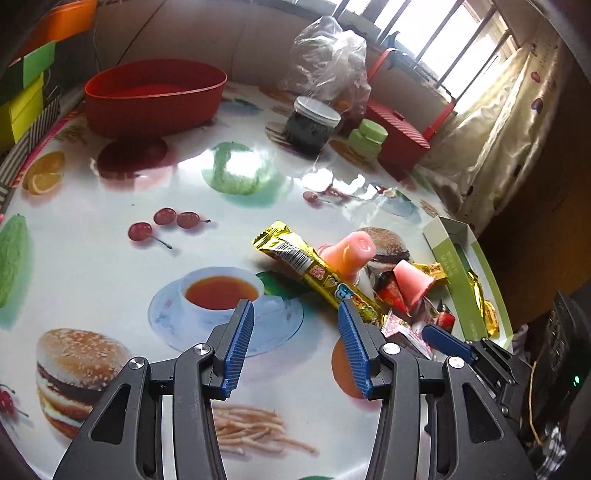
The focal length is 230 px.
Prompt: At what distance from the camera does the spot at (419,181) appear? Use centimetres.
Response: 45cm.

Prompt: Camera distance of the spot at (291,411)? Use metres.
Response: 0.12m.

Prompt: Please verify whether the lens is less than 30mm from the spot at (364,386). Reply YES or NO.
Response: NO.

